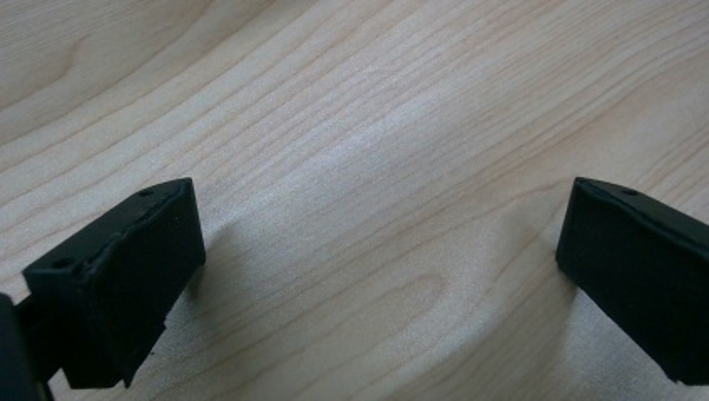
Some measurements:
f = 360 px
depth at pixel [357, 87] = 11.8 centimeters.
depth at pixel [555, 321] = 9.1 centimeters.
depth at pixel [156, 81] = 11.8 centimeters.
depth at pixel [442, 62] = 12.2 centimeters.
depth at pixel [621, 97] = 11.7 centimeters.
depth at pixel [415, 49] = 12.4 centimeters.
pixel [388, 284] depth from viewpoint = 9.4 centimeters.
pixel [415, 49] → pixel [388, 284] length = 8.1 centimeters.
